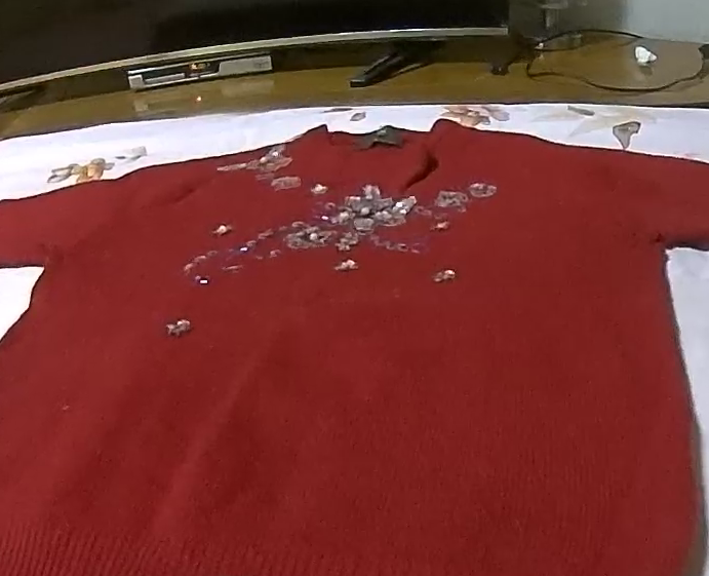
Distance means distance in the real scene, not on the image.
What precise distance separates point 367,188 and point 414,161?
0.057m

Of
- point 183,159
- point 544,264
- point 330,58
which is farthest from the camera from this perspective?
point 330,58

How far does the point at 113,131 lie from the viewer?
83.2 cm

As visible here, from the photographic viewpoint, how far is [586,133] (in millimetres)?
666

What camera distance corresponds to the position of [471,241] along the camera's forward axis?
503 millimetres

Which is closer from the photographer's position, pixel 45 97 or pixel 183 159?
pixel 183 159

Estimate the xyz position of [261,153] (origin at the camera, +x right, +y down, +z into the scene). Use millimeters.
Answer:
(-88, -123, 695)

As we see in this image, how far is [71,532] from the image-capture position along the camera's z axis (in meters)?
0.321

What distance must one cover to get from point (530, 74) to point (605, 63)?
140 millimetres

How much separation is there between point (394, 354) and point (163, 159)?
425mm

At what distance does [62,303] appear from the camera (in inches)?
19.78

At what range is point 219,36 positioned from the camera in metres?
1.235

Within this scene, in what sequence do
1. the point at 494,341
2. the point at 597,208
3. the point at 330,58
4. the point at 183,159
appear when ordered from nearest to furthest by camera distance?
the point at 494,341
the point at 597,208
the point at 183,159
the point at 330,58

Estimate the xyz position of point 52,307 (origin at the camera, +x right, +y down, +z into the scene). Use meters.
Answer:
(-0.209, 0.007, 0.500)

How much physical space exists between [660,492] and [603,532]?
0.031 metres

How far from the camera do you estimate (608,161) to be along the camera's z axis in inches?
23.36

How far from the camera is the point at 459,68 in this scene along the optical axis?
46.14 inches

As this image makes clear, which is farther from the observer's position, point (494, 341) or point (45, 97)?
point (45, 97)

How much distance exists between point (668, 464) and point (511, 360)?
10.8 centimetres

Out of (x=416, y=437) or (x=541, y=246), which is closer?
(x=416, y=437)

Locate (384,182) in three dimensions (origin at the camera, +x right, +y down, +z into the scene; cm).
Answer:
(2.2, -8.4, 60.6)

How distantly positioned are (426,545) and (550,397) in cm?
10.5

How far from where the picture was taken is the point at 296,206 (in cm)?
58.7
